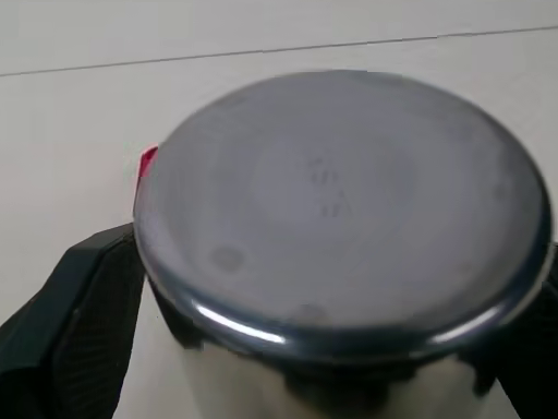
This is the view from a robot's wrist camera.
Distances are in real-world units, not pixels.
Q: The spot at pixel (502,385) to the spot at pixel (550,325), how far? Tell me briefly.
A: I get 17 mm.
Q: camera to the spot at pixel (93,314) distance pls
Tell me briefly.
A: 64 mm from the camera.
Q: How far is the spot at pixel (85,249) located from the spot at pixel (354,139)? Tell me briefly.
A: Estimated: 48 mm.
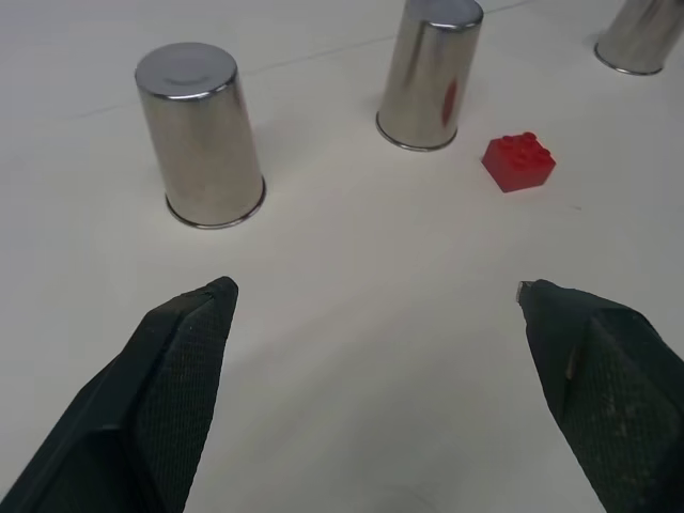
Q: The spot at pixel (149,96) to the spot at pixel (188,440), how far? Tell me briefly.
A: I get 159 mm.
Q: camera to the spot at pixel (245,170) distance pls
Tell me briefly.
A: 224 mm from the camera.
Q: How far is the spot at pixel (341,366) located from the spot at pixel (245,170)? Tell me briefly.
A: Estimated: 114 mm.
